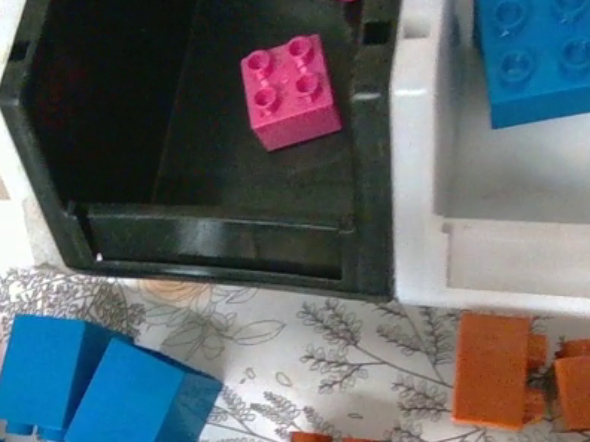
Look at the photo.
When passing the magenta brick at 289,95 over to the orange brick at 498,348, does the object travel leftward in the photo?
No
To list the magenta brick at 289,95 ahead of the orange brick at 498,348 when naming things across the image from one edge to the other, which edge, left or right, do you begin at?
Left
